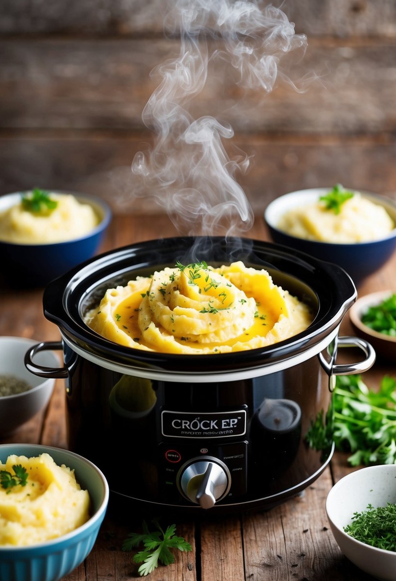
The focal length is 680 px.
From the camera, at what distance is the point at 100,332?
2255 millimetres

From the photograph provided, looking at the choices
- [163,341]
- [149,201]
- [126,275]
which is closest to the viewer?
[163,341]

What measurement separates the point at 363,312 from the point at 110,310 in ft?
5.01

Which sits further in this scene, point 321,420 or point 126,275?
point 126,275

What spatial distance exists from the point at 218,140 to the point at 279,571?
10.8 feet

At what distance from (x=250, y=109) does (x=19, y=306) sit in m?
2.21

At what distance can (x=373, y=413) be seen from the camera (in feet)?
8.67

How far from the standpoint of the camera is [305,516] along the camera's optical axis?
2.24m

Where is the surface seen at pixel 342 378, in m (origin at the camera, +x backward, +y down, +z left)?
(-2.87, 0.37, -0.61)

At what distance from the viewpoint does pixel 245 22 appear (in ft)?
14.5

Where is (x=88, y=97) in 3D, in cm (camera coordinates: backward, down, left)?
(-472, -134, 75)

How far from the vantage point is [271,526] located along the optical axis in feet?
7.21

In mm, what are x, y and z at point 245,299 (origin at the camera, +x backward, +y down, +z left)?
(-2295, 29, -158)

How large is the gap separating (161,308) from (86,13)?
117 inches

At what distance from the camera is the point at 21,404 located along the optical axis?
2547 millimetres

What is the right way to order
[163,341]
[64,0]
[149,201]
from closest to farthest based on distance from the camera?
[163,341] < [64,0] < [149,201]

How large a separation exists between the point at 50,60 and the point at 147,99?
695mm

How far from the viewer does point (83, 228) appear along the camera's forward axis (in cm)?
386

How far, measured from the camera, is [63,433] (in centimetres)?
270

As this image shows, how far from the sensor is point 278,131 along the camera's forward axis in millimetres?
4903

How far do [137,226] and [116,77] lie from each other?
1048 mm

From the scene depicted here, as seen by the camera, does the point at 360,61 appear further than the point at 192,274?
Yes

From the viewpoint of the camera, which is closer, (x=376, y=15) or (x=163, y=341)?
(x=163, y=341)
